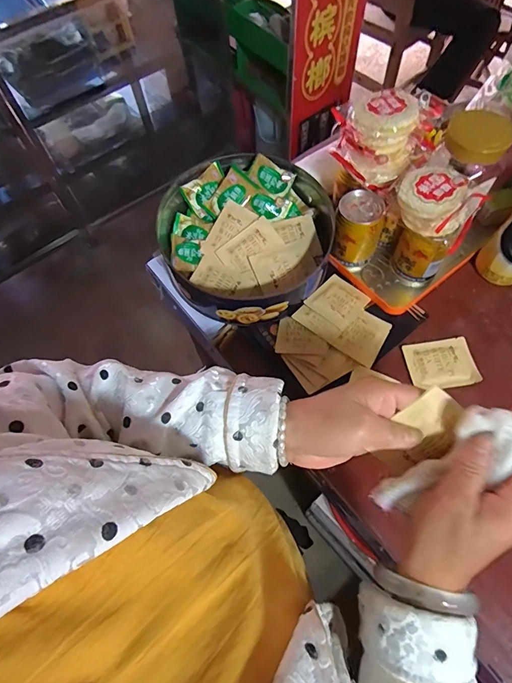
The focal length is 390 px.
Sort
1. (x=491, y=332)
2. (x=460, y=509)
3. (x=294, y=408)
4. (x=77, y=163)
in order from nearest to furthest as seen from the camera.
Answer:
(x=460, y=509)
(x=294, y=408)
(x=491, y=332)
(x=77, y=163)

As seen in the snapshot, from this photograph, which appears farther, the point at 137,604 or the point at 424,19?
the point at 424,19

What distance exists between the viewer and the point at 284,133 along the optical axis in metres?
1.550

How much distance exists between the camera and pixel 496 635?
1.187ft

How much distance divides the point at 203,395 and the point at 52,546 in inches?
6.16

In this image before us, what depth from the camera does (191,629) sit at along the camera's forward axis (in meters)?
0.189

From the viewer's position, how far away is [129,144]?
147.2 centimetres

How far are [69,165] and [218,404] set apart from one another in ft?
4.690

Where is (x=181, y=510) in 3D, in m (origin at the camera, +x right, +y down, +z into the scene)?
(-0.043, 0.097, 0.226)

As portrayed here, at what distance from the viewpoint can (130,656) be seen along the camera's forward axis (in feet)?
0.549

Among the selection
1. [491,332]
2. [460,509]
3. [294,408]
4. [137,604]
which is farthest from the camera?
[491,332]

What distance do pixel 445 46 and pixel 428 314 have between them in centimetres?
155.9

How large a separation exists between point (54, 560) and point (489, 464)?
0.251 meters

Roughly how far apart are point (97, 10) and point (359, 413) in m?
1.478

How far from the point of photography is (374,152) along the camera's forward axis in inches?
17.60

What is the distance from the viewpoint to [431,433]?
0.290 m

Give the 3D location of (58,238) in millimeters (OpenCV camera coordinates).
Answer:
(-759, -394, 1517)

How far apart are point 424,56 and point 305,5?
3.490 ft

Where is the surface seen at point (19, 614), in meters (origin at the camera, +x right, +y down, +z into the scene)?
(-0.094, 0.108, 0.156)

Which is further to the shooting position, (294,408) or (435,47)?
(435,47)

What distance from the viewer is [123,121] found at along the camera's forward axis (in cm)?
142.9

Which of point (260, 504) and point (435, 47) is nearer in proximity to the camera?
point (260, 504)

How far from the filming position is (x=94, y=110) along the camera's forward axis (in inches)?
54.82
